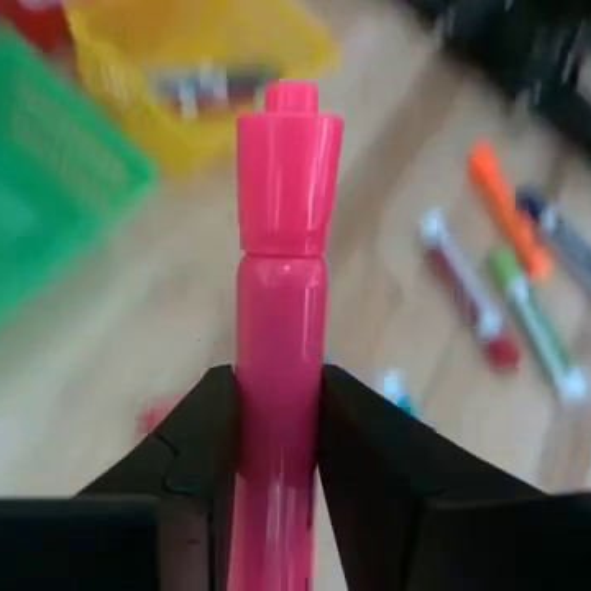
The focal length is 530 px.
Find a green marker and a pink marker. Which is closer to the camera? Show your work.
Green marker: at (567, 378), depth ≈ 37.4 cm
Pink marker: at (289, 137), depth ≈ 8.6 cm
Compare the depths: 8.6 < 37.4
Answer: pink marker
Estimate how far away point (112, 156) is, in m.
0.271
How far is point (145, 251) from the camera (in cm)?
31.0
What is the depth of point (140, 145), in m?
0.334
